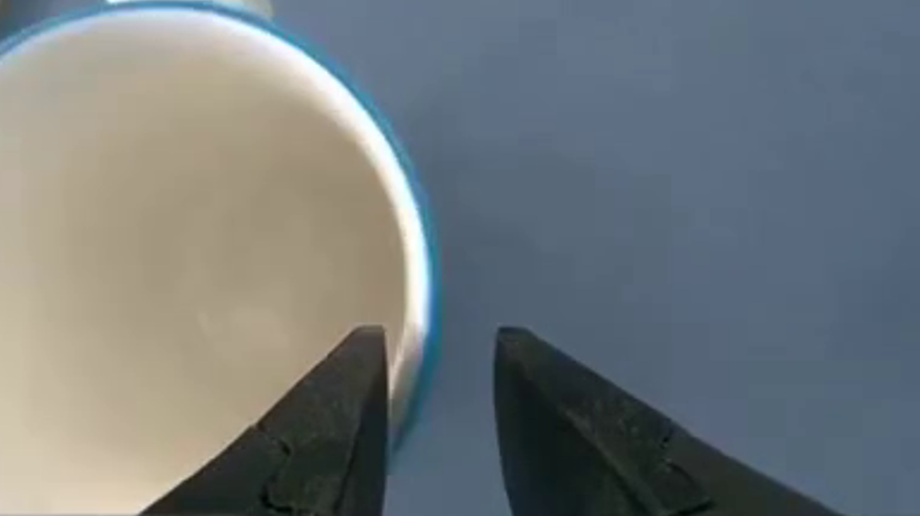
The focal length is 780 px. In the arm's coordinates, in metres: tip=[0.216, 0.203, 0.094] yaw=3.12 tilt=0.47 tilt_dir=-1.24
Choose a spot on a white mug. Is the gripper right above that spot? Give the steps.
White mug: at (151, 242)
Going straight down, the gripper lands at: (443, 358)
Gap right in the image ≈ -0.056 m
Gap up in the image ≈ 0.019 m
Image right, in the arm's axes = (cos(yaw), sin(yaw)) = (cos(3.12), sin(3.12)) = (-1.000, 0.022)
Image up, in the arm's axes = (-sin(yaw), cos(yaw)) = (-0.022, -1.000)
Move = gap right × image right + gap up × image up = -0.056 × (-1.000, 0.022) + 0.019 × (-0.022, -1.000) = (0.056, -0.020) m
Target = tip + move = (0.216, 0.203) + (0.056, -0.020) = (0.272, 0.183) m
Length of the move = √(0.056² + (-0.020)²) = 0.059 m
Lined up (within 0.02 m)? 0.059 ≥ 0.02, so no
